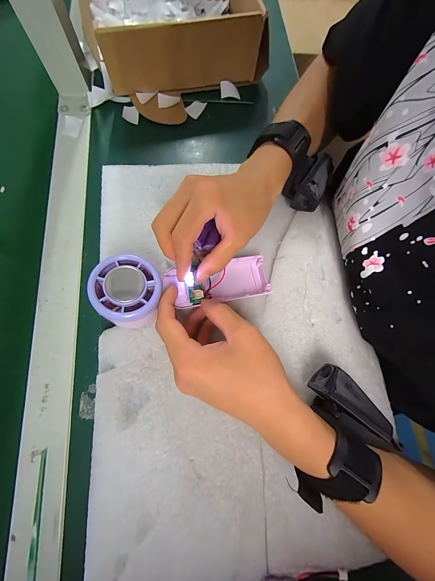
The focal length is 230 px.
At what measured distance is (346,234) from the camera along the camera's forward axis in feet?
0.749

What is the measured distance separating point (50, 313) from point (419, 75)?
1.182ft

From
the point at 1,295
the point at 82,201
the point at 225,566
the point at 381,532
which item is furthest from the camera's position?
the point at 1,295

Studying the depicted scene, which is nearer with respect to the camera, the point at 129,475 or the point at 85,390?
the point at 129,475

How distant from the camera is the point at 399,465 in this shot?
0.182 meters

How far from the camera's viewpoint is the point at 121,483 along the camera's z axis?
0.195 metres

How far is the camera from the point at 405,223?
18.6 cm

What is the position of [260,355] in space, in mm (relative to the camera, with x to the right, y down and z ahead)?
(32, 47, 171)

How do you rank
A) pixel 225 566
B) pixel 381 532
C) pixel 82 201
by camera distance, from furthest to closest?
pixel 82 201 → pixel 225 566 → pixel 381 532

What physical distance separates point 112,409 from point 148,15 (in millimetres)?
502

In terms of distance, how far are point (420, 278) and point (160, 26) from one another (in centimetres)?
36.2

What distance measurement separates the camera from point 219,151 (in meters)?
0.321

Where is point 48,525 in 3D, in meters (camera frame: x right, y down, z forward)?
(-0.140, 0.194, 0.193)

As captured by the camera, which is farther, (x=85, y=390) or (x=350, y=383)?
(x=85, y=390)

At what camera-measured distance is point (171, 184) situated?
0.277m

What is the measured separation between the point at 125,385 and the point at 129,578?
138mm

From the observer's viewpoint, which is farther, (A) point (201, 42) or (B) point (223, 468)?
(A) point (201, 42)

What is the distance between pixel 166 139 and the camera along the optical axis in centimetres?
31.1

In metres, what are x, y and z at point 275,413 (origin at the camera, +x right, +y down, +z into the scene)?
(0.041, 0.087, 0.164)

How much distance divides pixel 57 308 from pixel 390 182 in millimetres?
328

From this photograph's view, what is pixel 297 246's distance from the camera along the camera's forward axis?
10.14 inches

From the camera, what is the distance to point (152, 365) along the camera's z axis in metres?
0.224

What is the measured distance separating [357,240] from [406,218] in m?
0.038
